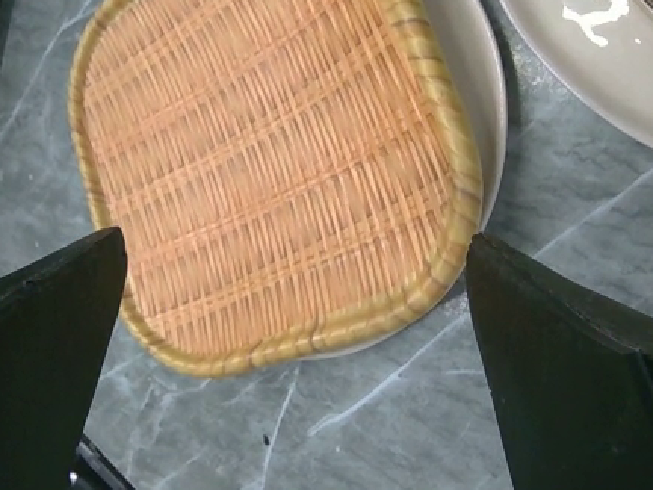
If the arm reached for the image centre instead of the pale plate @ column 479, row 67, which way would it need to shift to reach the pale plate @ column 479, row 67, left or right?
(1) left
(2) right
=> 2
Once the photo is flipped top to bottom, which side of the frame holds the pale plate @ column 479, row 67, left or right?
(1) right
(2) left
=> 1
